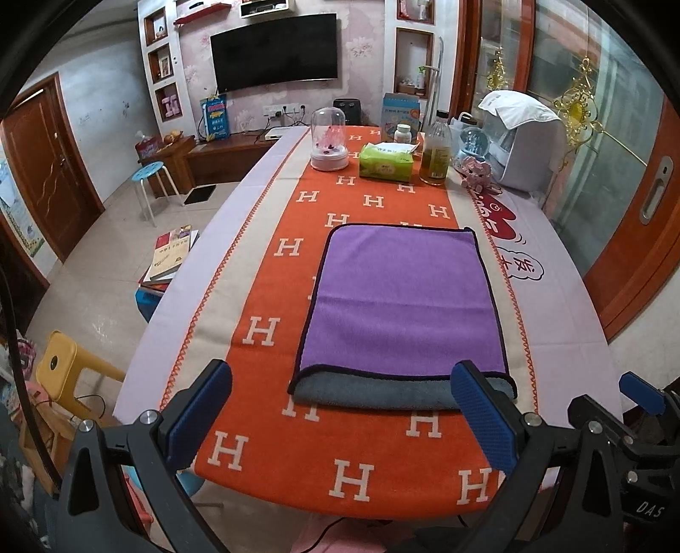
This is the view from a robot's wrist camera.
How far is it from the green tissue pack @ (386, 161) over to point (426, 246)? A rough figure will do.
27cm

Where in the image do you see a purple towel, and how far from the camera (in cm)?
(404, 294), 39cm

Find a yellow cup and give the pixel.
Not in frame

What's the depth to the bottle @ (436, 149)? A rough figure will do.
54cm

